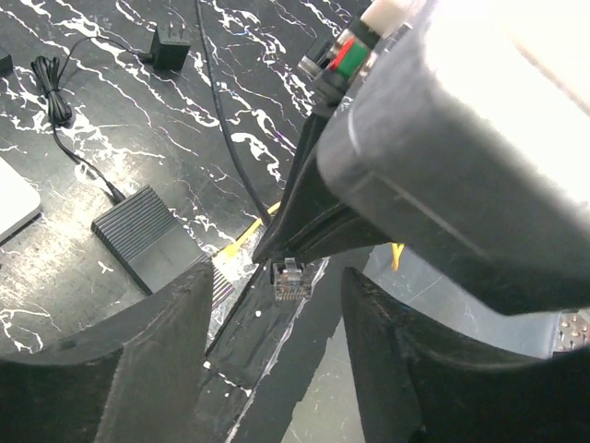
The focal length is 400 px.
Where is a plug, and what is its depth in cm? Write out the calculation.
Location: (170, 45)
Endpoints: (151, 46), (189, 47)
Span in pixels = √((189 − 151)² + (47 − 46)²) = 38 px
True span ≈ 4.1 cm
Depth = focal length × true span ÷ span in pixels = 400 × 4.1 ÷ 38 = 43.2 cm
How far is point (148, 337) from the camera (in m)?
0.080
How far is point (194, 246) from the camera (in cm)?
40.8
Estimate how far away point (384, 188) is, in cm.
4.8
